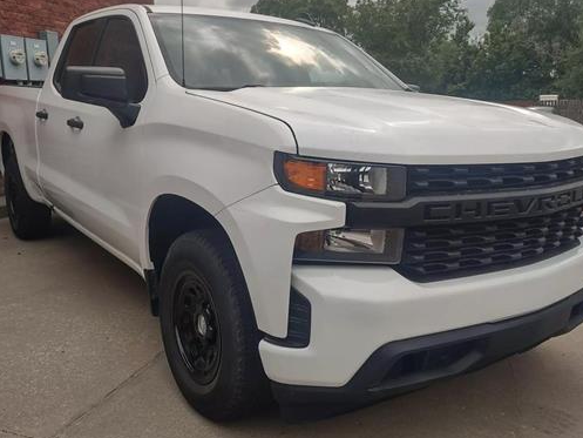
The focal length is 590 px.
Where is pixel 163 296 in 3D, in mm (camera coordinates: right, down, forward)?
(-592, 359, 2745)

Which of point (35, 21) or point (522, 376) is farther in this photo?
point (35, 21)

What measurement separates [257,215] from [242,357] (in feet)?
1.84

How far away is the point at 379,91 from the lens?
321 centimetres

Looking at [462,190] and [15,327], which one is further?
[15,327]

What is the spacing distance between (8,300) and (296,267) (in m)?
2.87

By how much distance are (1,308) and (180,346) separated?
1.85 meters

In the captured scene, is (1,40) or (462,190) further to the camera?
(1,40)

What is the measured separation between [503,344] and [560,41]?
167 feet

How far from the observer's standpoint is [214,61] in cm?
307

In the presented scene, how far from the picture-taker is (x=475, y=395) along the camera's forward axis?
2863mm

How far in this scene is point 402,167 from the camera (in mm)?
1966

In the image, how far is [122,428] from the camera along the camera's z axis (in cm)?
257

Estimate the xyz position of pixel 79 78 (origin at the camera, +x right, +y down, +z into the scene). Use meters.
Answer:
(-1.02, -0.67, 2.84)

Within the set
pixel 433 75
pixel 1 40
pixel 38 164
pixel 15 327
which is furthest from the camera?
pixel 433 75

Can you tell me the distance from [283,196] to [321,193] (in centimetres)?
13

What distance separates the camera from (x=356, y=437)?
8.23ft

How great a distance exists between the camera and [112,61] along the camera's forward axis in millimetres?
3613

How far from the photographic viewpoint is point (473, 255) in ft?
7.14

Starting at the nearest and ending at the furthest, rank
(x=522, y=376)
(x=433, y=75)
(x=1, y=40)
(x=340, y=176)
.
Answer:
1. (x=340, y=176)
2. (x=522, y=376)
3. (x=1, y=40)
4. (x=433, y=75)

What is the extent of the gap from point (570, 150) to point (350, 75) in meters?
1.50

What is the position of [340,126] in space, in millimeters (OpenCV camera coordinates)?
(170, -319, 2032)

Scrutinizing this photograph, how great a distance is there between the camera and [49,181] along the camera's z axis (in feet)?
14.0
